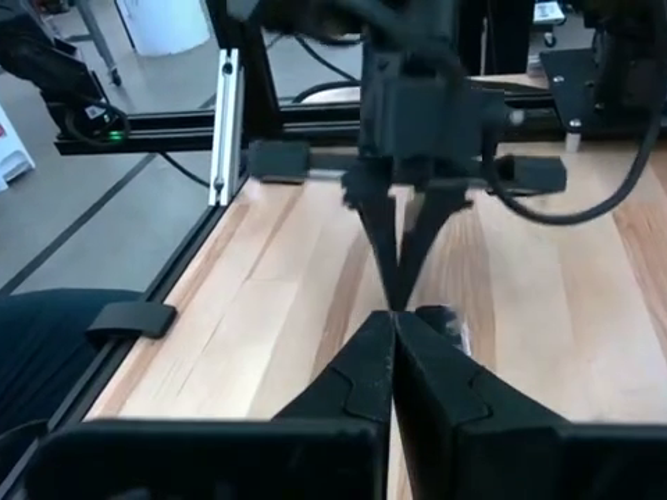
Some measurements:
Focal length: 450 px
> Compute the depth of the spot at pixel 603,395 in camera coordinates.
22.4 cm.
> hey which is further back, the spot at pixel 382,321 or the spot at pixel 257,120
The spot at pixel 257,120.
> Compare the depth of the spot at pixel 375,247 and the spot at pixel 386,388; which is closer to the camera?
The spot at pixel 386,388.
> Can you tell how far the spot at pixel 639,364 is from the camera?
23.3 cm.
